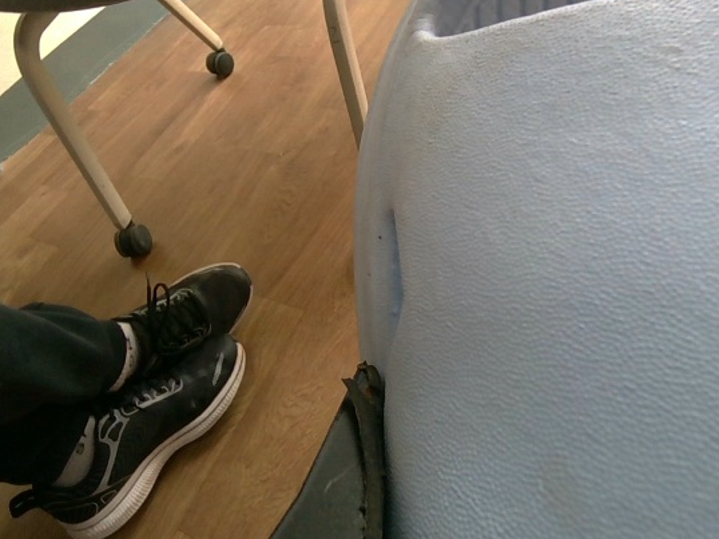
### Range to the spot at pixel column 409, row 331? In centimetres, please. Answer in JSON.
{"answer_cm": 7}

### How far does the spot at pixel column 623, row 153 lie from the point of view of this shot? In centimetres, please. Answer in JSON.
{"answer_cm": 6}

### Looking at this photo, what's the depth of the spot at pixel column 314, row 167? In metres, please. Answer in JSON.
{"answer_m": 0.86}

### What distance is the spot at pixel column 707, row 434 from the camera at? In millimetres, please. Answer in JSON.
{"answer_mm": 56}

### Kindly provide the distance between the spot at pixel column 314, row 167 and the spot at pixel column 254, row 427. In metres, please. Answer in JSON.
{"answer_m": 0.43}

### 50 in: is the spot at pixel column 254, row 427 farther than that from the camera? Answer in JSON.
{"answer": false}

